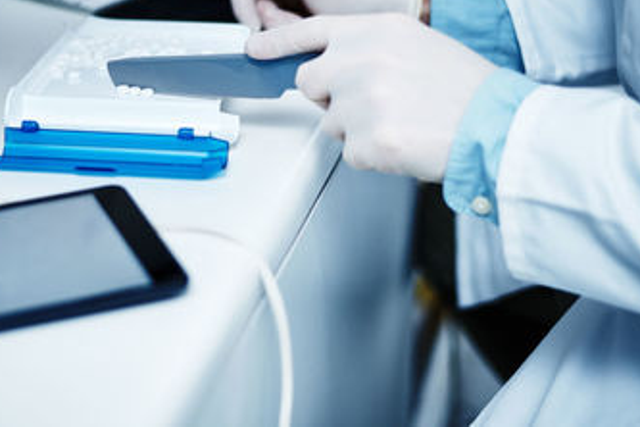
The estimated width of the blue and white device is 0.127 metres.
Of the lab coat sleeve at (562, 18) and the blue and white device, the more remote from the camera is the lab coat sleeve.
